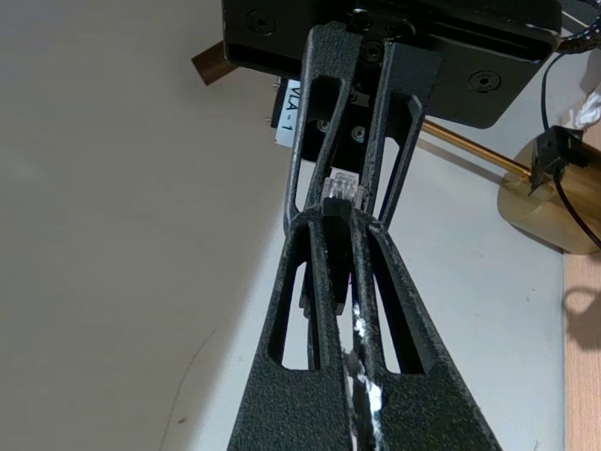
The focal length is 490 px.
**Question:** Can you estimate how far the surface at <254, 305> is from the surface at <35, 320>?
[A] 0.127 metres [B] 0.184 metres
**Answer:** [B] 0.184 metres

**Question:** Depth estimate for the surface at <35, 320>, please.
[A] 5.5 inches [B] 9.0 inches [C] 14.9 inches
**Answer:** [C] 14.9 inches

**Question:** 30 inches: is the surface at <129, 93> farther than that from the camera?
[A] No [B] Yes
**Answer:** [A] No

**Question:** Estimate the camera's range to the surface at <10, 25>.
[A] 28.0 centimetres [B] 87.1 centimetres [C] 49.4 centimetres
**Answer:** [C] 49.4 centimetres

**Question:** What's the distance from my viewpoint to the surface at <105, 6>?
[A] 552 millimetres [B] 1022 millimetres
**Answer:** [A] 552 millimetres

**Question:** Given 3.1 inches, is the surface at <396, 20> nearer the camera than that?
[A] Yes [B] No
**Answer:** [B] No

